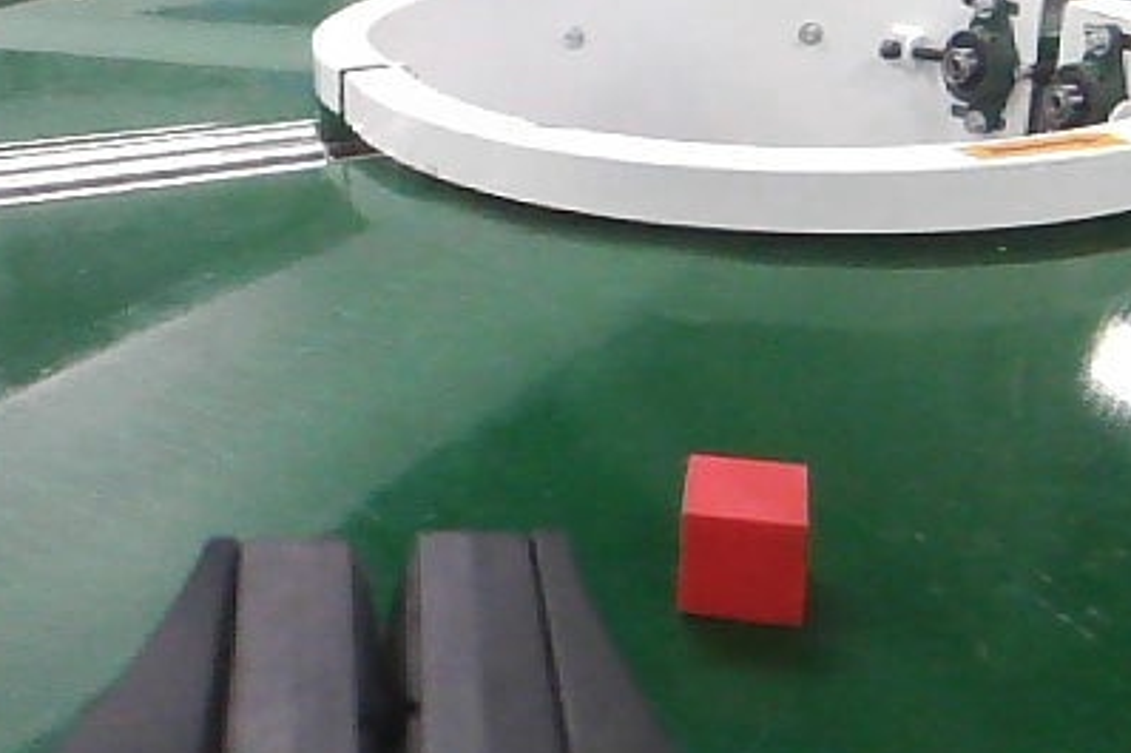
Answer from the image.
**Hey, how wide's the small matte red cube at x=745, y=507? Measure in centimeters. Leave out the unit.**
3.3

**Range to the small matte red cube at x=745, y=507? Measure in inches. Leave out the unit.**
15.8

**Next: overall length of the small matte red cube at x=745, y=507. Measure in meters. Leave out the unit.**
0.047

